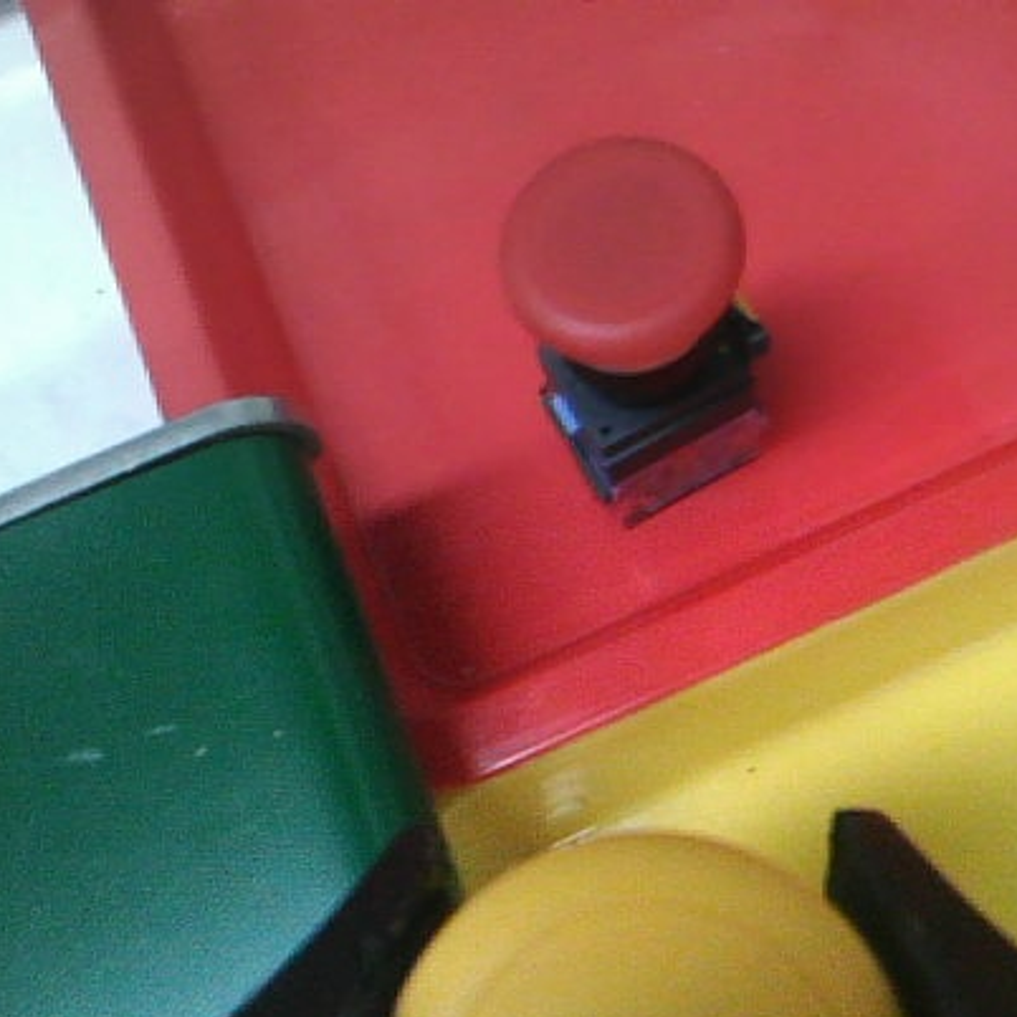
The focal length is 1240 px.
Q1. the red button how wide
A1. roughly 1.5 inches

